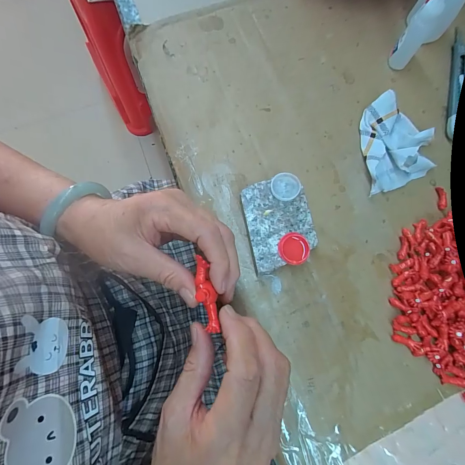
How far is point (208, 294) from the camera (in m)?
0.185
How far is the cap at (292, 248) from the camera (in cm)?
25.5
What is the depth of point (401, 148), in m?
0.283
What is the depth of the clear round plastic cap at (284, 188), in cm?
26.9
